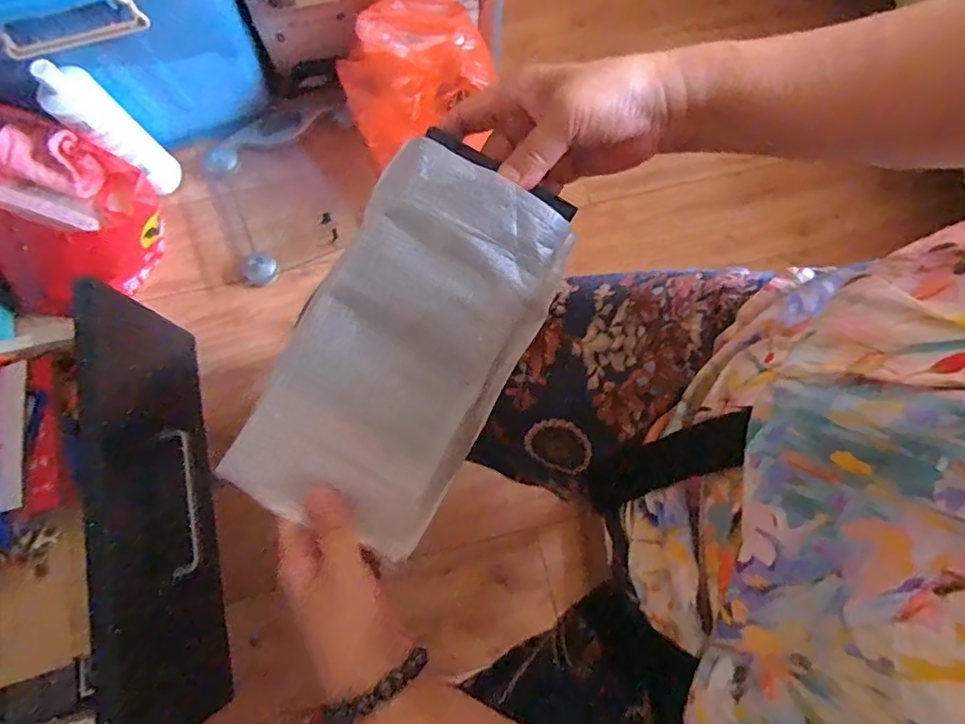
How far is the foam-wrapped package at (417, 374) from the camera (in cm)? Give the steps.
Opposite edges: (484, 155), (279, 515)
Physical size ≈ 25.2 cm
Apparent size = sqrt((484 - 279)^2 + (515 - 155)^2) = 414 px
Focal length ≈ 550 px
Depth = focal length * physical size / apparent size = 550 * 25.2 / 414 = 33.5 cm
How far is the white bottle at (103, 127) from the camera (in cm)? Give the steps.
Opposite edges: (29, 65), (182, 175)
Physical size ≈ 27.6 cm
Apparent size = sqrt((182 - 29)^2 + (175 - 65)^2) = 188 px
Depth = focal length * physical size / apparent size = 550 * 27.6 / 188 = 80.7 cm
